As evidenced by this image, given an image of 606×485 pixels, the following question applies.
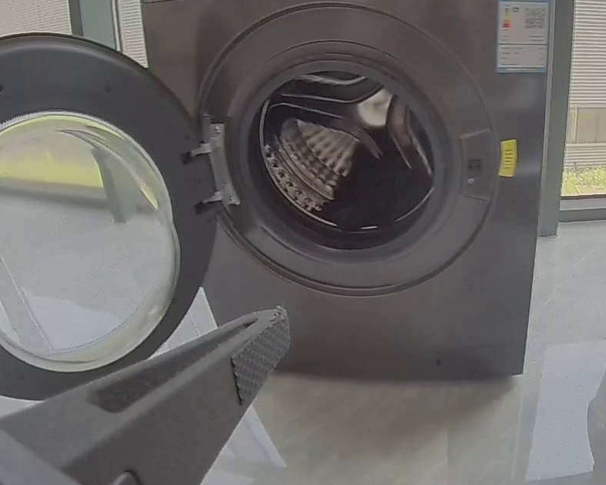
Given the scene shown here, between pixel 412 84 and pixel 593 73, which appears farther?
pixel 593 73

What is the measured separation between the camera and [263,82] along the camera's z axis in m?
0.547

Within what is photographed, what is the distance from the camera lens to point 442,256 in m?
0.606

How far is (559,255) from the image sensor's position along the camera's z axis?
0.980 metres

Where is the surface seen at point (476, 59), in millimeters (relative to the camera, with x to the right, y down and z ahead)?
(204, -221, 425)

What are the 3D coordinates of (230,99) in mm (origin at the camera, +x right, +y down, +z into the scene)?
(-112, -199, 581)

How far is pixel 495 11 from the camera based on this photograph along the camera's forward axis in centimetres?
38.1

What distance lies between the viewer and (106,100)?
484 mm

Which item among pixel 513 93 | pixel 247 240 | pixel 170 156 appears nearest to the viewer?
pixel 513 93

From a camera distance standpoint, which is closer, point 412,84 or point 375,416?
point 412,84

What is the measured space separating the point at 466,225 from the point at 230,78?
0.404m

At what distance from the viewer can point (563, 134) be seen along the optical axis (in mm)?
871

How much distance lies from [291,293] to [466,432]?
388 mm

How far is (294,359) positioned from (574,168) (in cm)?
94.1

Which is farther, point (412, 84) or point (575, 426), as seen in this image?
point (575, 426)

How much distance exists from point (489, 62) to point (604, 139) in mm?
836

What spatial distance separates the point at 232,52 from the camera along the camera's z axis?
536 millimetres

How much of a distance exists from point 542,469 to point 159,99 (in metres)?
0.793

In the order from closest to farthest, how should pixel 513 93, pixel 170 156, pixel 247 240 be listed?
pixel 513 93
pixel 170 156
pixel 247 240

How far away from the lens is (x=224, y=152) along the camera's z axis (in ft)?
2.080

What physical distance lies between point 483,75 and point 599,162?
85.8cm

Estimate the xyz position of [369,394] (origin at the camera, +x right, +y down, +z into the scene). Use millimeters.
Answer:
(113, 300, 805)

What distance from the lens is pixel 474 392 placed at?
2.432ft
